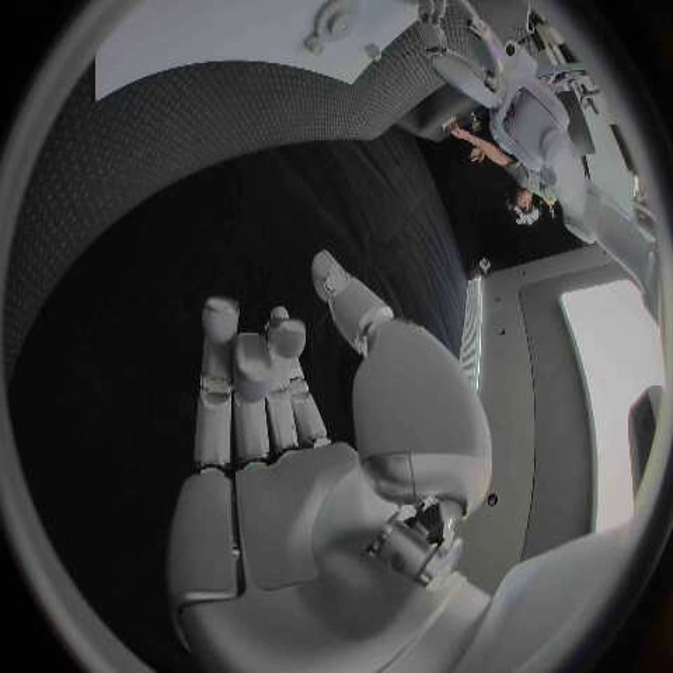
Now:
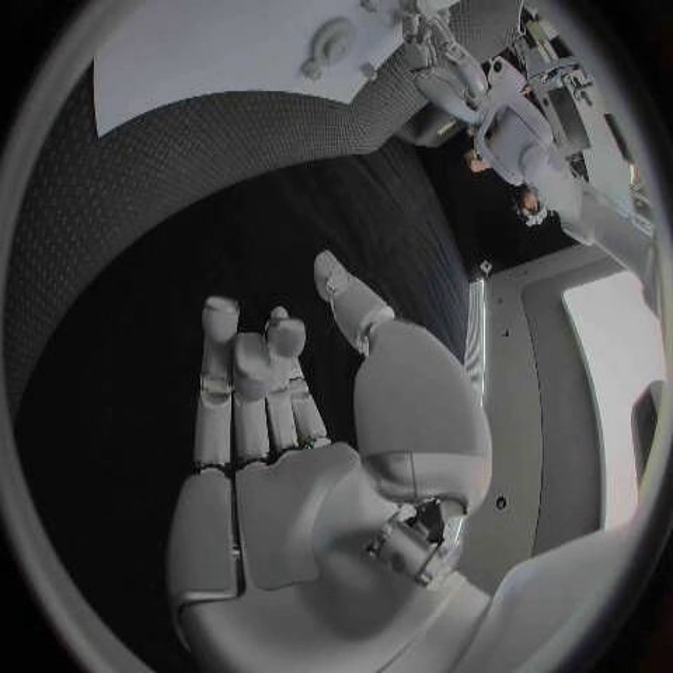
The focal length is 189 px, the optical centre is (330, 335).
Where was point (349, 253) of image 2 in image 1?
[348, 242]
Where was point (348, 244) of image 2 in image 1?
[347, 233]
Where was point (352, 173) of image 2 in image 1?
[353, 162]
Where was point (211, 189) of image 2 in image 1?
[206, 164]
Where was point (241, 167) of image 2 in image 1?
[239, 142]
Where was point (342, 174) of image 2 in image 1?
[343, 163]
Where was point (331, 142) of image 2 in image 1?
[333, 124]
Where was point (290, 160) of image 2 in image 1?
[290, 140]
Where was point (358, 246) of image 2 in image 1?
[357, 235]
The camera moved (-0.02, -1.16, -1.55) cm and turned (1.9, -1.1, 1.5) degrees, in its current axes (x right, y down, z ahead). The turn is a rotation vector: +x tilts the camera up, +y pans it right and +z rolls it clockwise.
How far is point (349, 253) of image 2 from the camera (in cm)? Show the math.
In image 1: (348, 242)
Lens distortion: too large to triangulate
Depth by eye ≈ 98.8 cm
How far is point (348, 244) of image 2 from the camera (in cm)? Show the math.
In image 1: (347, 233)
Lens distortion: too large to triangulate
Depth by eye ≈ 98.7 cm
